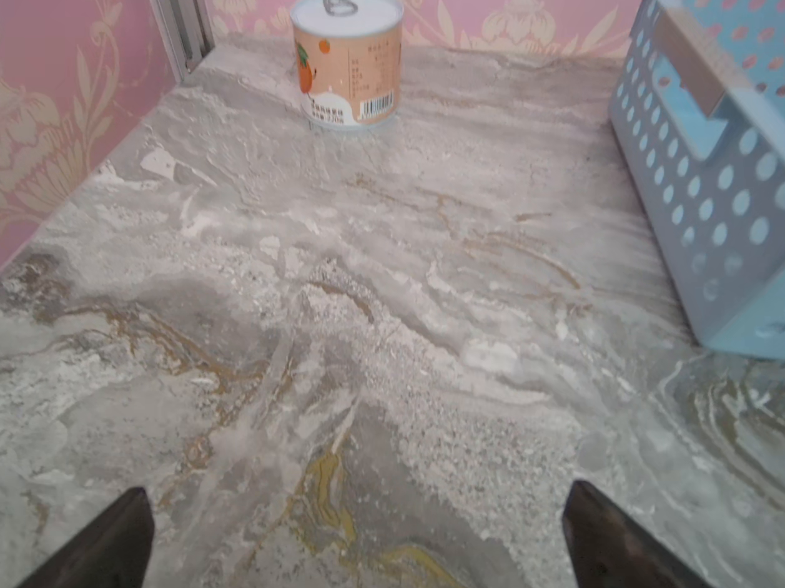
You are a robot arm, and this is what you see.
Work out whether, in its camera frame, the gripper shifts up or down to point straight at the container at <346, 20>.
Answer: up
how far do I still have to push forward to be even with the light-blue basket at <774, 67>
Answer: 23.0 cm
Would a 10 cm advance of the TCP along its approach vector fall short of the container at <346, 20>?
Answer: yes
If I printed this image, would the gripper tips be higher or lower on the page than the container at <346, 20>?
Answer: lower
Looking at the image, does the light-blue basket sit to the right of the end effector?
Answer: yes
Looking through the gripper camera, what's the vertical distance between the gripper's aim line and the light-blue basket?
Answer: up by 7.3 cm
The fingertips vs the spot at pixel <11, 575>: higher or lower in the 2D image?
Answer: higher
